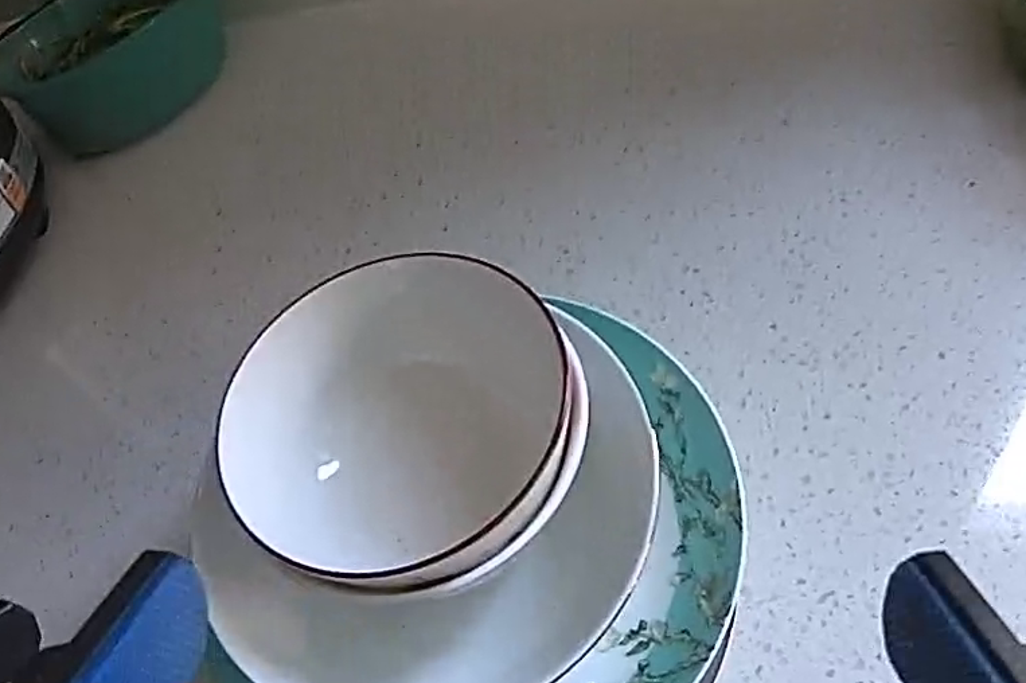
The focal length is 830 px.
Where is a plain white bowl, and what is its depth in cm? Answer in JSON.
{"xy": [393, 420], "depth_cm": 26.2}
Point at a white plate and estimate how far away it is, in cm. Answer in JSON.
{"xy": [355, 662], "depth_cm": 22.3}
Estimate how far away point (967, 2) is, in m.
0.465
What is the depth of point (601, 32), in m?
0.505
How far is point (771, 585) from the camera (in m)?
0.277
